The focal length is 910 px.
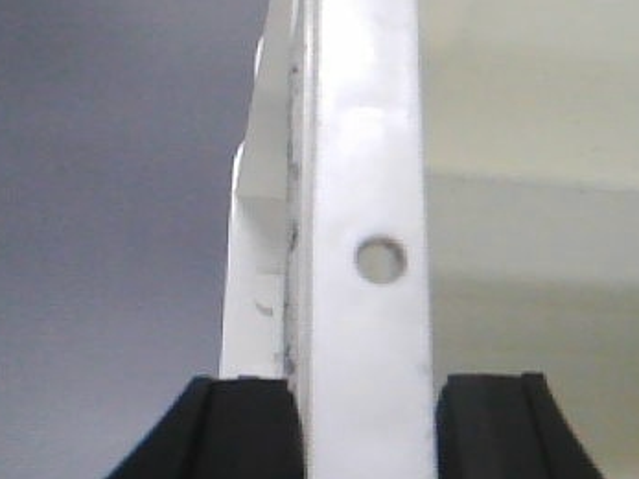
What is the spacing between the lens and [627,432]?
1.257ft

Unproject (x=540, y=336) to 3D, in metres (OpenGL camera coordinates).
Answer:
(0.102, -0.045, -0.419)

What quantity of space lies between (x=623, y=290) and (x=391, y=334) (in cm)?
39.1

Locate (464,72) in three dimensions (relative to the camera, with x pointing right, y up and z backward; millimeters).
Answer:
(53, 61, -329)

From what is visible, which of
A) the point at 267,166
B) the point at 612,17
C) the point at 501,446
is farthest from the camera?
the point at 267,166

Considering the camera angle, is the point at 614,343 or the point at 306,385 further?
the point at 614,343

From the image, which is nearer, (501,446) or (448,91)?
(501,446)

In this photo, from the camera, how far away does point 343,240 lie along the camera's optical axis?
0.340 feet

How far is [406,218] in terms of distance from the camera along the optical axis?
105mm

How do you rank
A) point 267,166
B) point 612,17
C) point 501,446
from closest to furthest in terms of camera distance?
point 501,446
point 612,17
point 267,166

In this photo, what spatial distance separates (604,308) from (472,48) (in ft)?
0.633

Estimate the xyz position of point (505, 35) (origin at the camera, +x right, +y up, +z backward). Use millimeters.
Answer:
(61, 67, -296)

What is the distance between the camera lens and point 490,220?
47.9 cm

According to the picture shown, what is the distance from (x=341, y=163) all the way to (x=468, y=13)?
7.42 inches

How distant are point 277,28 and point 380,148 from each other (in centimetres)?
15.3

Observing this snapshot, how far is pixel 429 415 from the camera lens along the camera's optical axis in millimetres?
96

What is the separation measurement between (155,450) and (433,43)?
22.9cm

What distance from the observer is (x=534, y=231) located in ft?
1.578

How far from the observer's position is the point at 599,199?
515 mm

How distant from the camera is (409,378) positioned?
97 mm

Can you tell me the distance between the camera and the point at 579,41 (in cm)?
29.8

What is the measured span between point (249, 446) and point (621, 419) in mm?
329

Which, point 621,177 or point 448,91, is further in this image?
point 621,177
